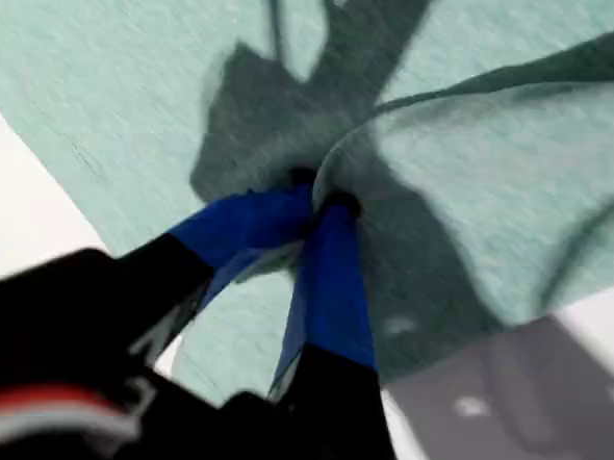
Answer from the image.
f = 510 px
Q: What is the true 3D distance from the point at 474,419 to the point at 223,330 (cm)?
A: roughly 9.6 cm
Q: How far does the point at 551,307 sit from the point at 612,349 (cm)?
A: roughly 1.9 cm
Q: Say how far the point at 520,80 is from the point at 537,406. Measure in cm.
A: roughly 9.0 cm
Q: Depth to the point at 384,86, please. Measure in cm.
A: roughly 13.2 cm
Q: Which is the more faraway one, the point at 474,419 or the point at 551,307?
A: the point at 474,419
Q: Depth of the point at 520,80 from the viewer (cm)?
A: roughly 11.6 cm
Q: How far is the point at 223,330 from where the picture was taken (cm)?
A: roughly 19.9 cm
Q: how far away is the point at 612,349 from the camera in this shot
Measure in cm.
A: roughly 12.7 cm
